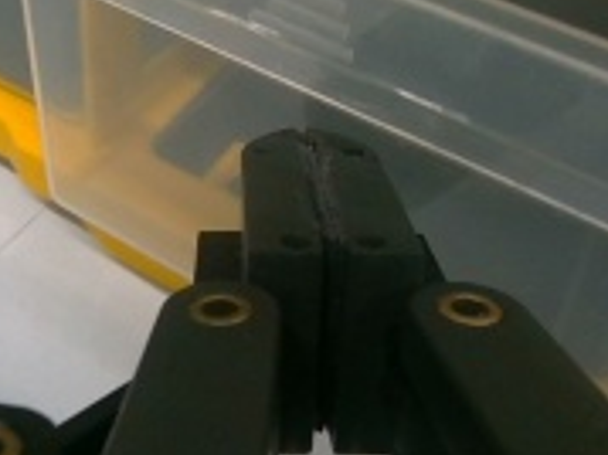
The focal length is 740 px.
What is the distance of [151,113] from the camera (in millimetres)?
143

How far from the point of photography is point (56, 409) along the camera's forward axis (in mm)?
152

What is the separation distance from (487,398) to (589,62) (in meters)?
0.046

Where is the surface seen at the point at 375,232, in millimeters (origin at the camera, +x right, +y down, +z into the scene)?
(8, 0, 83)

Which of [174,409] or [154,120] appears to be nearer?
[174,409]

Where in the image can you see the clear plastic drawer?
[405, 89]

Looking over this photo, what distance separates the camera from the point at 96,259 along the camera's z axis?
0.177 meters

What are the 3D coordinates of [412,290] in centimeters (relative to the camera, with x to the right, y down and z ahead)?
(1.1, 0.7, 8.0)

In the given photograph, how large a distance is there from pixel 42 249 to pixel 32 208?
0.045 ft

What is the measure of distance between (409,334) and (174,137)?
0.083 m

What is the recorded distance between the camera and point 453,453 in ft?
0.214

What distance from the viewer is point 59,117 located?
6.03 inches

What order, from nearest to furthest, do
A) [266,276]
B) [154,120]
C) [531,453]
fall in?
[531,453]
[266,276]
[154,120]

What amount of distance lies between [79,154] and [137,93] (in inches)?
0.96

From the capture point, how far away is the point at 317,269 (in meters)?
0.080

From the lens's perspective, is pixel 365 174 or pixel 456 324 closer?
pixel 456 324

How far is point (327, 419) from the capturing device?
8.8 cm

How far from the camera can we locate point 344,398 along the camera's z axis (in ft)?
0.273
